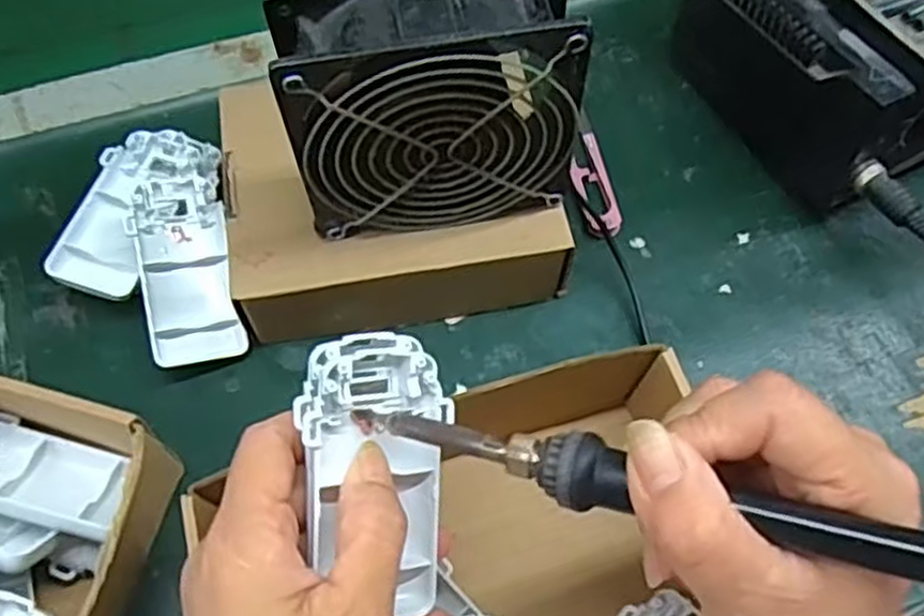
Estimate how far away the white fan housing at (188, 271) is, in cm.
41.7
